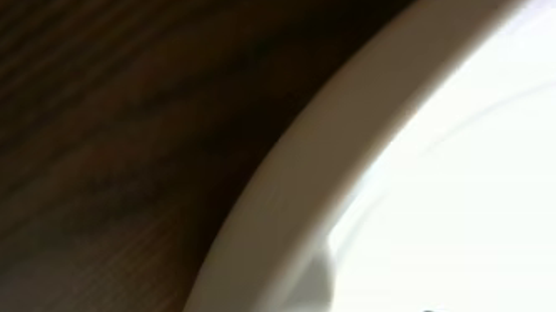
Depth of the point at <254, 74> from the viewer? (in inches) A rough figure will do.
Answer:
4 inches
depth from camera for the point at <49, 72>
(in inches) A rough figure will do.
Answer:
3 inches
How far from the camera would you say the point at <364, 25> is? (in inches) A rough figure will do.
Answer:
4 inches
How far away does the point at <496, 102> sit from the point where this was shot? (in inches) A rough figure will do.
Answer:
4 inches
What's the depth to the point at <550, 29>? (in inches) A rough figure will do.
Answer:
4 inches
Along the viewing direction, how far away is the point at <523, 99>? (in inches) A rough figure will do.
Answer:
4 inches
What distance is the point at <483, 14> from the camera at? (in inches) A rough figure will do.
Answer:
4 inches
